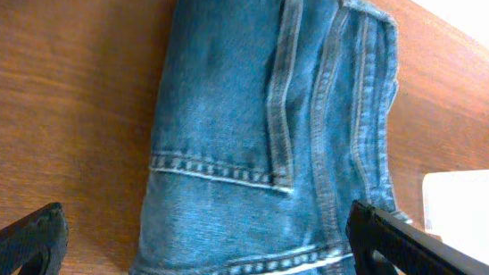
how much left or right till im lined up with the jeans at (280, 84)
Answer: 5 cm to the right.
how much further does the gripper need to advance to be level with the jeans at (280, 84)
Answer: 13 cm.
